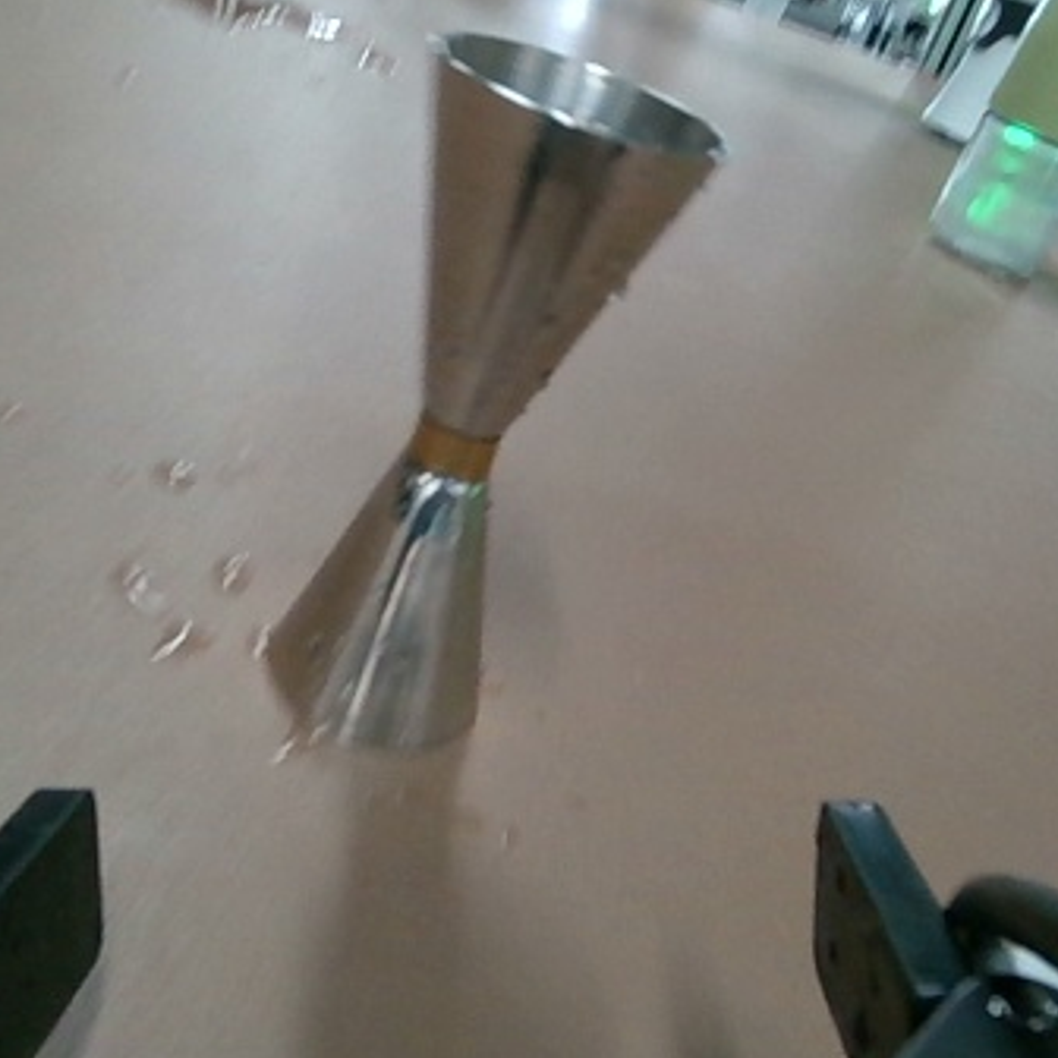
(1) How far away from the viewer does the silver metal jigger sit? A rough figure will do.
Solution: 17 cm
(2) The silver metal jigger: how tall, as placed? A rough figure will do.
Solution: 12 cm
